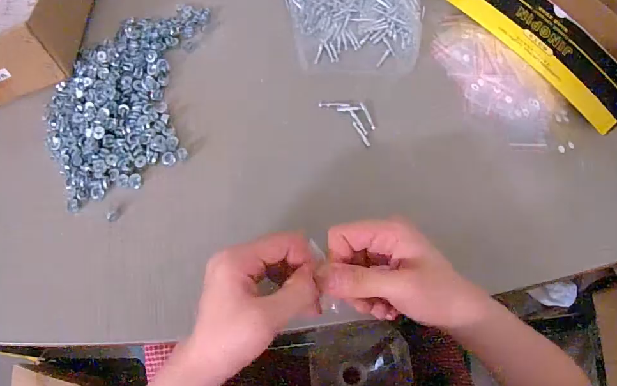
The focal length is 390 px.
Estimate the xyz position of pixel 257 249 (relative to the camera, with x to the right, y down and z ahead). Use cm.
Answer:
(-3.7, 4.1, 28.2)

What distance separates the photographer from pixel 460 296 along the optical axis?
285 mm

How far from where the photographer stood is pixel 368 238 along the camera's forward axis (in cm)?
28.4

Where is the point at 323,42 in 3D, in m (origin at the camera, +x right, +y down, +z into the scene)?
(0.020, -0.194, 0.480)

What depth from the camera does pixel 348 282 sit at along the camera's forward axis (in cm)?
27.4

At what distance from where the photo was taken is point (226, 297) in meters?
0.261

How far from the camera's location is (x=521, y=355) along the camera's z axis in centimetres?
30.1

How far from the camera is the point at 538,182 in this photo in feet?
1.344

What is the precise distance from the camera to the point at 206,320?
0.855 ft

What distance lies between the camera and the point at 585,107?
0.419 meters

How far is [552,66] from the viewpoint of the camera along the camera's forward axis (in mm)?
431

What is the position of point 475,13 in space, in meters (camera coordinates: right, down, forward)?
(0.236, -0.255, 0.477)
